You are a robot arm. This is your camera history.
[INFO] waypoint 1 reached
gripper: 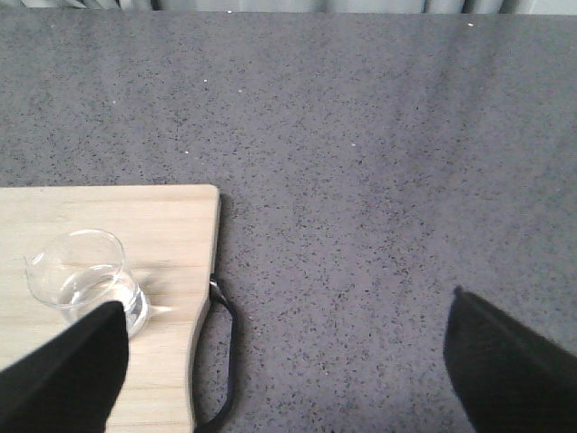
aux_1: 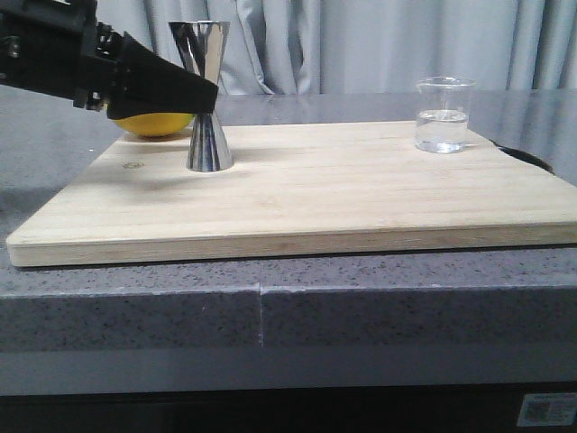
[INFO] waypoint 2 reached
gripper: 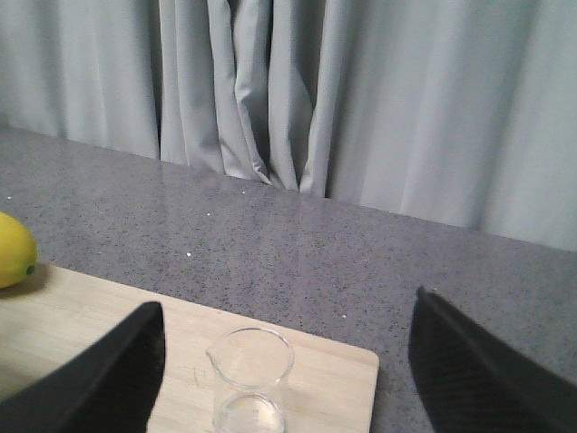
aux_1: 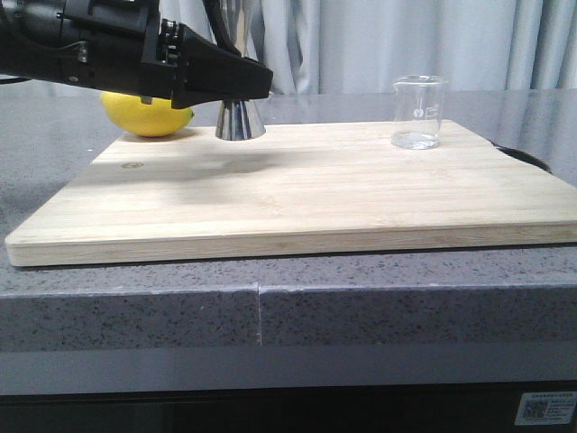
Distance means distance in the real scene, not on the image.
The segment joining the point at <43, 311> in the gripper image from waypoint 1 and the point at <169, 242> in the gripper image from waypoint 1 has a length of 8.8 centimetres.
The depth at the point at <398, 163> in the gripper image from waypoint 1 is 39.8 centimetres.
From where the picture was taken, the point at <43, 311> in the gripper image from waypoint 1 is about 28.9 centimetres away.
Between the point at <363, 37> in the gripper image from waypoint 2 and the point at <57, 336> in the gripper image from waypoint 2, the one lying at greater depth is the point at <363, 37> in the gripper image from waypoint 2.
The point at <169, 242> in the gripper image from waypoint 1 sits 32.2 centimetres from the camera.
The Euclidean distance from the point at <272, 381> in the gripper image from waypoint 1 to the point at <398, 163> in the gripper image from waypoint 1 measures 21.9 centimetres.
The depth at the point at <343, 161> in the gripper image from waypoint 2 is 66.1 centimetres.
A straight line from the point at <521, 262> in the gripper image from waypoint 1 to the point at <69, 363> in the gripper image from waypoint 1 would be 32.9 centimetres long.
